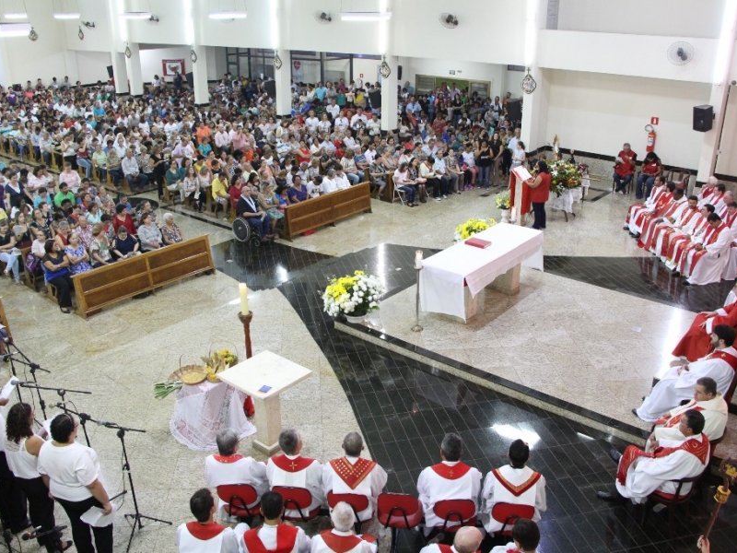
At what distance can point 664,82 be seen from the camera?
47.3 feet

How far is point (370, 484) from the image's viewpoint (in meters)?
4.93

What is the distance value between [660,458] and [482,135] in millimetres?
11734

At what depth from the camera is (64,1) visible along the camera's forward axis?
2733cm

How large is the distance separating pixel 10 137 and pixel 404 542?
667 inches

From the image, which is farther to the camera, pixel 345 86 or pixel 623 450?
pixel 345 86

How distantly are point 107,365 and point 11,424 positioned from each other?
3.33 meters

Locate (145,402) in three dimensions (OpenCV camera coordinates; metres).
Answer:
(-2.39, 1.34, 7.24)

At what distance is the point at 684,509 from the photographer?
5.66 m

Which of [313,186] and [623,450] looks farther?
[313,186]

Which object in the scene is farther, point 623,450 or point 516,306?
point 516,306

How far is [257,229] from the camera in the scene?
11.7 m

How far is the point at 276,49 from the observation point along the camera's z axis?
67.8ft

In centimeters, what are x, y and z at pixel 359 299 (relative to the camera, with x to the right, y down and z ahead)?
(-11, 28, 832)

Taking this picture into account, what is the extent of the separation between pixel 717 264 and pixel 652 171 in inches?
194

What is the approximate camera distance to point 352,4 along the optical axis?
18655 millimetres

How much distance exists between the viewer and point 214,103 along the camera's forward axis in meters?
23.2

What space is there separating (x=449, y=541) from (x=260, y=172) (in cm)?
867

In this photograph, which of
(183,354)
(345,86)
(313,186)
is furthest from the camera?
(345,86)

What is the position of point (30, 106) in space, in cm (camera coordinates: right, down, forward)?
(-1043, -525, 2091)

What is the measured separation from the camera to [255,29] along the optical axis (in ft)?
69.1

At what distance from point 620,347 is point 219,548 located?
5590mm

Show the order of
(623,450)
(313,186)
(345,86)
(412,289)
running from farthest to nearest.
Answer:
(345,86), (313,186), (412,289), (623,450)
